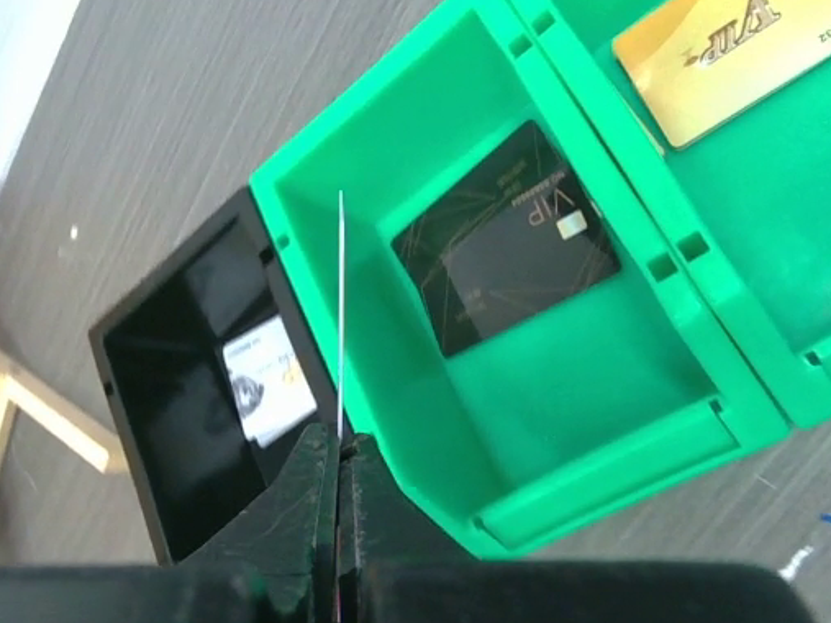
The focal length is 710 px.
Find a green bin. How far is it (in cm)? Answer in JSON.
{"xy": [535, 430], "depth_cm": 29.9}
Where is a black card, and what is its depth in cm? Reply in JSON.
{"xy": [505, 250], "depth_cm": 30.7}
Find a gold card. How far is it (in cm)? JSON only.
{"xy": [761, 18], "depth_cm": 24.9}
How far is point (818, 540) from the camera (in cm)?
24.1
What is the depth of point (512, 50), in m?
0.234
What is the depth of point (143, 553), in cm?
42.8
